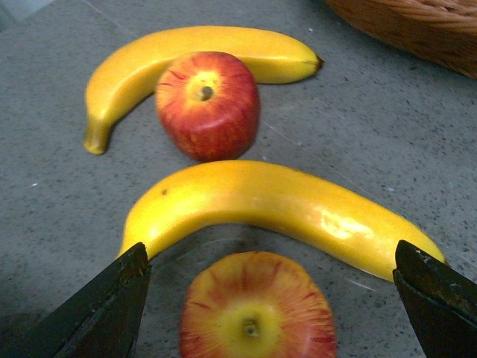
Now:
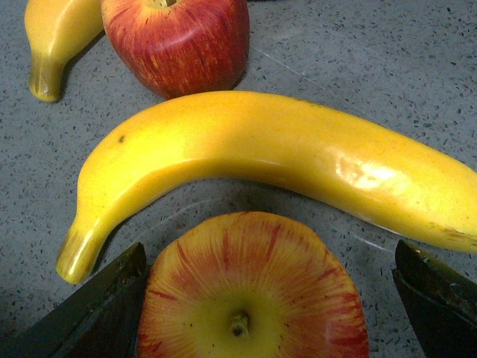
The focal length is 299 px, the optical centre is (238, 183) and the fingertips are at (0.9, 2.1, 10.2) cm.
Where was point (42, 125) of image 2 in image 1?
[90, 172]
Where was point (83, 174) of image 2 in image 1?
[130, 217]
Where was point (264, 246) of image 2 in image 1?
[270, 275]
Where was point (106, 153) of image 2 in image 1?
[151, 202]
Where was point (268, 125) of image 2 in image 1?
[274, 188]
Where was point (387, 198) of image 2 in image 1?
[357, 245]
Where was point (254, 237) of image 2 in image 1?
[263, 269]
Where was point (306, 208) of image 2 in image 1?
[299, 249]
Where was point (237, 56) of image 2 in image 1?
[251, 133]
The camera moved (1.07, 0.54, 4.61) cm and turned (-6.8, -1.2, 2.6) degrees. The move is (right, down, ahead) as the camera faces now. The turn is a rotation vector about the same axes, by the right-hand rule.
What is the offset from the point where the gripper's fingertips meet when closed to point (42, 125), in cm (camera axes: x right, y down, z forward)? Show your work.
Match in image 1: (90, 172)
Lens distortion: small
Without the rotation = (90, 172) rotated by (6.8, 1.2, -2.6) degrees = (95, 143)
Disparity in x = 95 - 42 = 53 px
Pixels from centre = 95 - 238 = -143 px
Depth = (focal length × move right - pixels from centre × move ahead) / disparity = (299 × 1.07 - (-143) × 4.61) / 53 = (319.93 - (-659.23)) / 53 = 979.16 / 53 = 18.5 cm
Right of the camera ≈ -12.3 cm
Down from the camera ≈ -3.6 cm
Offset = (right, down, depth) - fingertips = (-12.3, -3.6, 18.5) - (0.9, 2.1, 10.2) = (-13.2, -5.7, 8.3) cm
If I closed now, would that point be between the fingertips? no
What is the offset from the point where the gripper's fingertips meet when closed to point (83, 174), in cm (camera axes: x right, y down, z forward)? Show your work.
Match in image 1: (130, 217)
Lens distortion: small
Without the rotation = (130, 217) rotated by (6.8, 1.2, -2.6) degrees = (139, 186)
Disparity in x = 139 - 83 = 56 px
Pixels from centre = 139 - 238 = -99 px
Depth = (focal length × move right - pixels from centre × move ahead) / disparity = (299 × 1.07 - (-99) × 4.61) / 56 = (319.93 - (-456.39)) / 56 = 776.32 / 56 = 13.9 cm
Right of the camera = (x - centre x) × depth / focal length = (83 - 238) × 13.9 / 299 = -7.2 cm
Down from the camera = (y - centre y) × depth / focal length = (174 - 183) × 13.9 / 299 = -0.4 cm
Offset = (right, down, depth) - fingertips = (-7.2, -0.4, 13.9) - (0.9, 2.1, 10.2) = (-8.1, -2.5, 3.7) cm
If I closed now, would that point be between the fingertips? no
